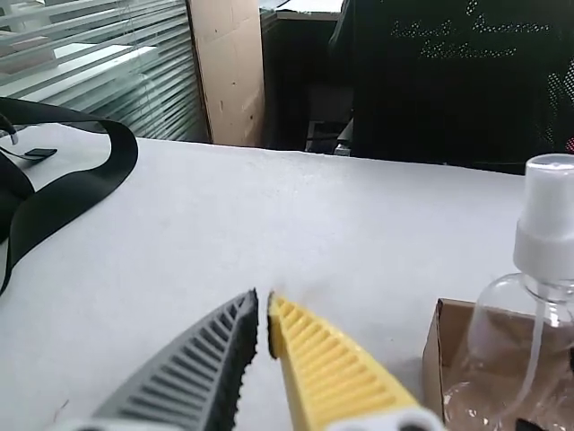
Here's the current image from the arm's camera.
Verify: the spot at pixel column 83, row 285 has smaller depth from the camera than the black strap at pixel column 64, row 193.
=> yep
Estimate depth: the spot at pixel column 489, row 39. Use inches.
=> 16.5 in
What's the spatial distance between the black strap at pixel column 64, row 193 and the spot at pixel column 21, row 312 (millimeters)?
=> 101 mm
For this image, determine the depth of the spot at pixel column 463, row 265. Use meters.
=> 0.287 m
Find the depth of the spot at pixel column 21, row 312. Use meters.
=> 0.244 m
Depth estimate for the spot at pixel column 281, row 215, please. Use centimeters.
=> 31.7 cm
